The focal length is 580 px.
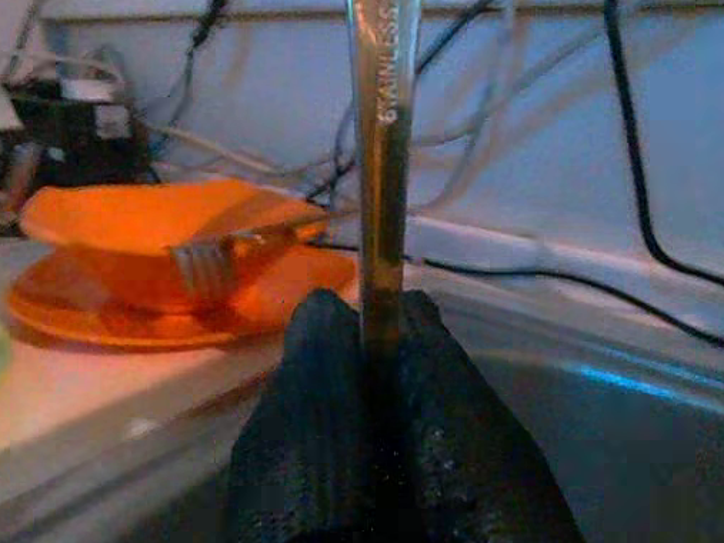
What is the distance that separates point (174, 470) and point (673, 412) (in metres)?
0.259

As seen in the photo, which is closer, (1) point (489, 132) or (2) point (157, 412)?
(2) point (157, 412)

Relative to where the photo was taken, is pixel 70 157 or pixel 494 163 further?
pixel 70 157

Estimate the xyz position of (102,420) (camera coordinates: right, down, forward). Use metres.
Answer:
(-0.116, 0.066, 0.247)

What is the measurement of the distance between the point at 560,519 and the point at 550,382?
0.982 ft

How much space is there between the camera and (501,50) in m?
0.394

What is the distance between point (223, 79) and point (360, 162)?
54.1cm

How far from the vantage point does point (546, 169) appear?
408 millimetres

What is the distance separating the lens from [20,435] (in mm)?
231

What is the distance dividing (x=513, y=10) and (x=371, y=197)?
1.170 ft

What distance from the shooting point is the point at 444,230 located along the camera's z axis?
46.4cm

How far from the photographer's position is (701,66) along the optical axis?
1.111 ft

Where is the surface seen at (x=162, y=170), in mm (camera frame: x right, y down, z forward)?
(-229, -115, 639)

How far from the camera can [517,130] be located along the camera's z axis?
1.342 ft

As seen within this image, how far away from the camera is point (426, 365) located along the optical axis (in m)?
0.075

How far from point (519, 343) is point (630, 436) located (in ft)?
0.256

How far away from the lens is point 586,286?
0.408 metres

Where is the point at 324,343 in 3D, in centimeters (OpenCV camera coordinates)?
(-0.5, 1.0, 8.0)

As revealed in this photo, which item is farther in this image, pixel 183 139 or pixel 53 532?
pixel 183 139

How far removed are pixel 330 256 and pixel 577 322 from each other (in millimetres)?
174

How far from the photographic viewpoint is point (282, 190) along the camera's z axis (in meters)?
0.539

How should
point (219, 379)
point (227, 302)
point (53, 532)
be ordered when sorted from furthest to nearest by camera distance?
point (227, 302)
point (219, 379)
point (53, 532)

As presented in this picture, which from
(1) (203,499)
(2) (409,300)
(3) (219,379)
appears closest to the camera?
(2) (409,300)
